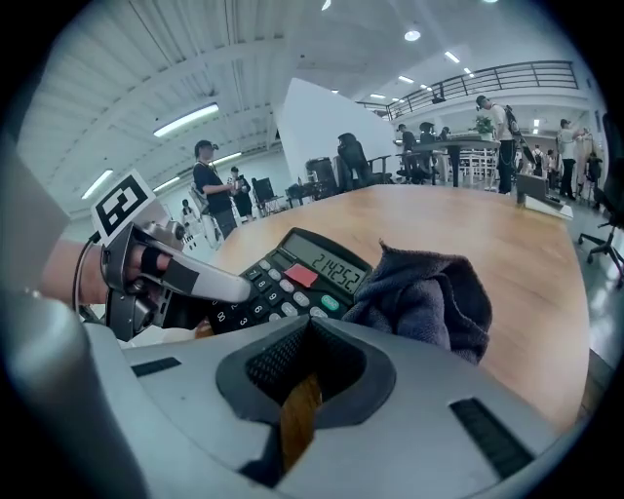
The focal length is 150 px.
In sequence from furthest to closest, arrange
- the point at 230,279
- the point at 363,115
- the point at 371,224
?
the point at 363,115 → the point at 371,224 → the point at 230,279

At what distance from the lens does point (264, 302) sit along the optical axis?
0.13 metres

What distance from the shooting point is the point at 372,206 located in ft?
1.54

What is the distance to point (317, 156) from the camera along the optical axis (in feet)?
10.48

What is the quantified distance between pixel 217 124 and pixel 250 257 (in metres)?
4.14

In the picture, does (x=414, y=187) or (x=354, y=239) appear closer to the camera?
(x=354, y=239)

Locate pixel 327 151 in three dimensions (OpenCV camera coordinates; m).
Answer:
(0.391, -2.352, 3.270)

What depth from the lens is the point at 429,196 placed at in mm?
436

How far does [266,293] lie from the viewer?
5.49 inches

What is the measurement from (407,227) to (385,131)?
5766mm

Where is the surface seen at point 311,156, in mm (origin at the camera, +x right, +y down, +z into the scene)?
(5, -2110, 3135)

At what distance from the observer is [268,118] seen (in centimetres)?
297.8

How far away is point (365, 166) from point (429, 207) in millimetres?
1842

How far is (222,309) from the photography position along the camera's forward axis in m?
0.13

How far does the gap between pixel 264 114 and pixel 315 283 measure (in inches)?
169.23

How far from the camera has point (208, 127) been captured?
2.43 m

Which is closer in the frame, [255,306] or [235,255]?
[255,306]
